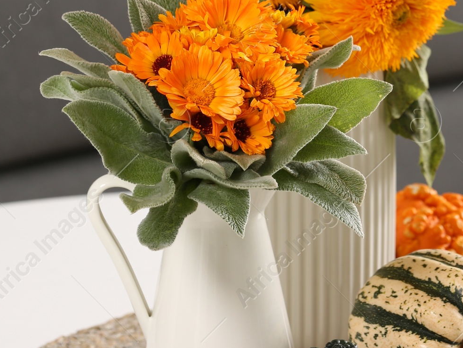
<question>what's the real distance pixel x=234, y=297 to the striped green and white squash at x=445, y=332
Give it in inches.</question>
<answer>5.1</answer>
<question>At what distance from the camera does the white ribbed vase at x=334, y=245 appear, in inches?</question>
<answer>44.2</answer>
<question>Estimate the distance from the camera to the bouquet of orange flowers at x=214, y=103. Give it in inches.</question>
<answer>37.4</answer>
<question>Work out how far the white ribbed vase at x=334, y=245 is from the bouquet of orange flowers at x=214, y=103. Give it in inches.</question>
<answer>8.4</answer>
